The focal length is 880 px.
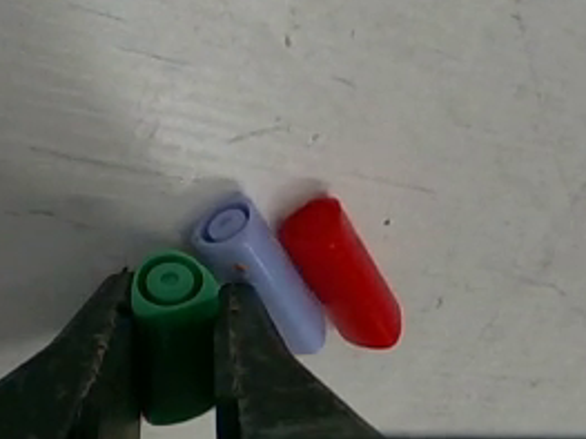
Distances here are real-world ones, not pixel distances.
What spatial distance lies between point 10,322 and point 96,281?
0.052 ft

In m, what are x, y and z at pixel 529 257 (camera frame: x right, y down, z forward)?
(0.049, 0.008, 0.188)

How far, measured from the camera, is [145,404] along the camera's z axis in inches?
5.21

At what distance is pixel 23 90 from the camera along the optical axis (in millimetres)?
124

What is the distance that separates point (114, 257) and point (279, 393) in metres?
0.059

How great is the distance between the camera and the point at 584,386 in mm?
220

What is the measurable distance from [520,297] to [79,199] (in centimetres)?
10.2

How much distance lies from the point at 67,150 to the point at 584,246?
0.116m

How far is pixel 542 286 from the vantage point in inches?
7.66

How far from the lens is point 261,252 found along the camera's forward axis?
0.474 ft

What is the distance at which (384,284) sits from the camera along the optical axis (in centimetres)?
16.4

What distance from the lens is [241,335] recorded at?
11.4 centimetres

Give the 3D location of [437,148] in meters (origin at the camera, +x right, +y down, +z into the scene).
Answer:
(0.026, -0.013, 0.164)

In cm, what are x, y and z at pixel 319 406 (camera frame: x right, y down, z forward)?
(0.3, 1.9, 9.1)

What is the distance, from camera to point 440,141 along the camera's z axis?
163 mm

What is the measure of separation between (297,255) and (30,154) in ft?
0.163

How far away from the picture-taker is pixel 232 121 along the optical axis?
142 millimetres
